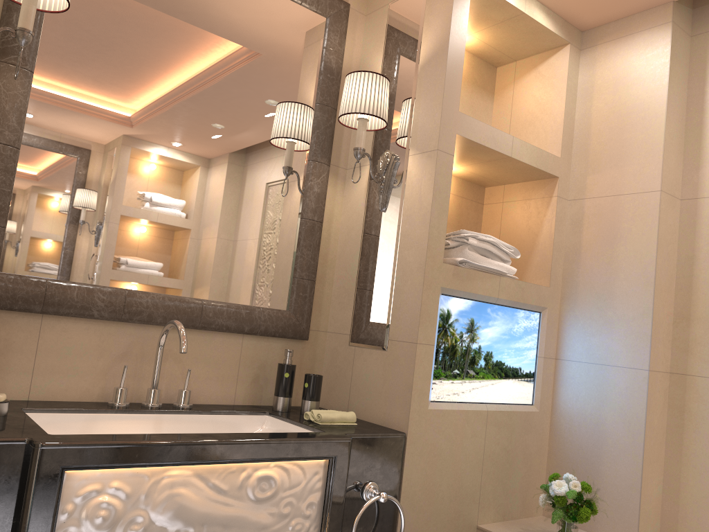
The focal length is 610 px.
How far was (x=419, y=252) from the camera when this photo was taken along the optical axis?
2017 mm

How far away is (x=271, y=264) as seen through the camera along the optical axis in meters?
2.18

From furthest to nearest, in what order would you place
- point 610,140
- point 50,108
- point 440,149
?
point 610,140 → point 440,149 → point 50,108

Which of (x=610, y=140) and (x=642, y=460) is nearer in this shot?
(x=642, y=460)

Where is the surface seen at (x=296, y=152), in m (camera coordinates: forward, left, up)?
(2.25, 0.21, 0.41)

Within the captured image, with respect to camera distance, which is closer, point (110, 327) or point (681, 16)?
point (110, 327)

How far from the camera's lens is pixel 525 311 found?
2339mm

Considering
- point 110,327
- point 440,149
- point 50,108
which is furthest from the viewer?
point 440,149

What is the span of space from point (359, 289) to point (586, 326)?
0.89 meters

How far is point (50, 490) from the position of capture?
4.10 feet

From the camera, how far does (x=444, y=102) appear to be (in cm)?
205

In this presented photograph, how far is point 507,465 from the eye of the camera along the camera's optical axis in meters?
2.23

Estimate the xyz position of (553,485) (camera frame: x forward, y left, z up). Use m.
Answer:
(2.01, -0.65, -0.72)

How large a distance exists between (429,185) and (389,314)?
1.48ft

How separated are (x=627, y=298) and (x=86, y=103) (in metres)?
1.92

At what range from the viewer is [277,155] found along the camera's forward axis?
7.22 ft

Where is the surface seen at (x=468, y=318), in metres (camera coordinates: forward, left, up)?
(2.14, -0.40, -0.18)

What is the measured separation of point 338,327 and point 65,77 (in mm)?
1214

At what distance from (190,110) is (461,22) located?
964 millimetres

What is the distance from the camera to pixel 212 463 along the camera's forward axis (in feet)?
4.86

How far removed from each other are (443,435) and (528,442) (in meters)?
0.47

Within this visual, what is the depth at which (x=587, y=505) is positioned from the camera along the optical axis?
78.4 inches

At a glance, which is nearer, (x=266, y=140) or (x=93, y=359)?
(x=93, y=359)
